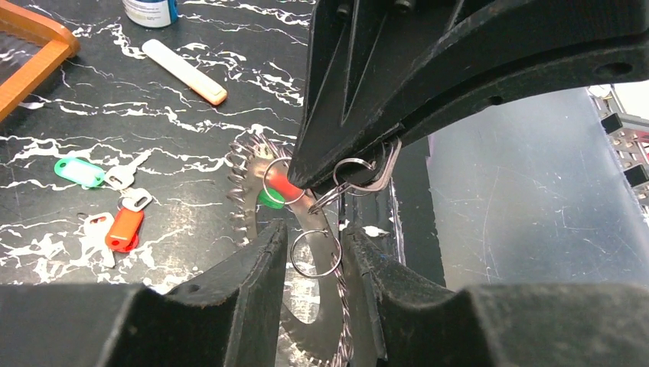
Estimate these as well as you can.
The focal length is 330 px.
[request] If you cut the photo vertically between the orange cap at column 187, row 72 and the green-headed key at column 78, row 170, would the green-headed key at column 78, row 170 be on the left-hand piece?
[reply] Yes.
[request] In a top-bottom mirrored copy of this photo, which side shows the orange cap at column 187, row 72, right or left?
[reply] Left.
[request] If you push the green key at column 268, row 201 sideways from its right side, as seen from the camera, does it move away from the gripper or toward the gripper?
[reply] Away from the gripper.
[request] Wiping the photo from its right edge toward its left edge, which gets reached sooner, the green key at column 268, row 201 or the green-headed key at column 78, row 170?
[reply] The green key.
